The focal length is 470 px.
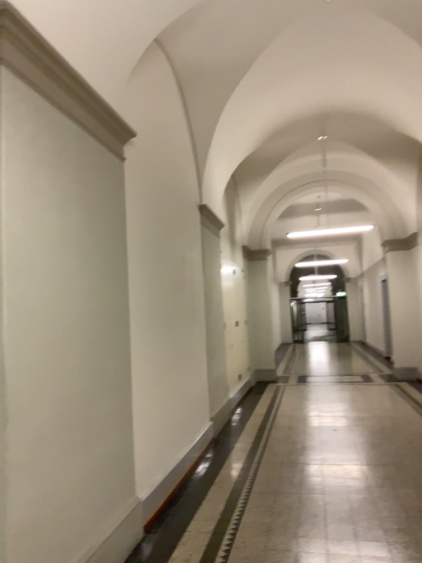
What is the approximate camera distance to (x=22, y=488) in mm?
2143

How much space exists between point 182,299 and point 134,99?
6.04 ft

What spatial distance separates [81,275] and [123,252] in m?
0.80

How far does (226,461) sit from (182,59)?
423 cm

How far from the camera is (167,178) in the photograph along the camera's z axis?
4.68 m

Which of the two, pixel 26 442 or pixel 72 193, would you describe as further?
pixel 72 193

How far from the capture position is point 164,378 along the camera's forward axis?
13.8ft

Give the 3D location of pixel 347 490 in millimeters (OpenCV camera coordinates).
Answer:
(1170, 1833, 3994)

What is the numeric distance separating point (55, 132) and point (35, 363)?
1283 mm

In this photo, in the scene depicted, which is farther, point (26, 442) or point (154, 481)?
point (154, 481)

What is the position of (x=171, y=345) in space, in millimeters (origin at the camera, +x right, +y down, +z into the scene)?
(-363, 657, 4402)

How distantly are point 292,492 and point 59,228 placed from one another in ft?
9.57

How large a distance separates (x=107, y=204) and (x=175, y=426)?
222 cm

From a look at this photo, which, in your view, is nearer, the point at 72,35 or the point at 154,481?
the point at 72,35

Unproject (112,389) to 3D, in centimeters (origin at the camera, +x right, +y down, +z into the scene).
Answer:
(-67, 78, 320)

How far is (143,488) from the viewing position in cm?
370

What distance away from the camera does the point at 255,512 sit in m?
3.58

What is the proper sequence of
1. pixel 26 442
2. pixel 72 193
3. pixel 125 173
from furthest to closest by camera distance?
1. pixel 125 173
2. pixel 72 193
3. pixel 26 442

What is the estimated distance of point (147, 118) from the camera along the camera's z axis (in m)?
4.34

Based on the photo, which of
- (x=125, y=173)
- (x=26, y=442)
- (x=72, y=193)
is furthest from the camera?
(x=125, y=173)

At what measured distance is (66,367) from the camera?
100 inches

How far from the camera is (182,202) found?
4.66m

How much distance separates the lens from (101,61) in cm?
320
